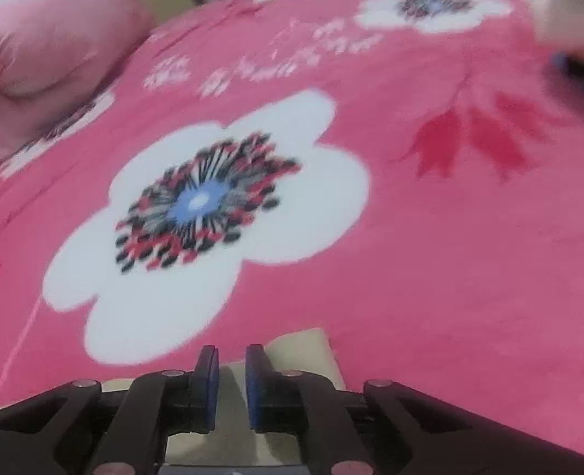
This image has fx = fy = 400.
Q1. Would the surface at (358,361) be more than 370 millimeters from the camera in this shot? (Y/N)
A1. N

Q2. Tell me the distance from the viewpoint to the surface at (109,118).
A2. Around 47.2 centimeters

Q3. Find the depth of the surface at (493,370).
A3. Around 14.2 centimeters

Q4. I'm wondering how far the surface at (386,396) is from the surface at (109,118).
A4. Around 50.1 centimeters

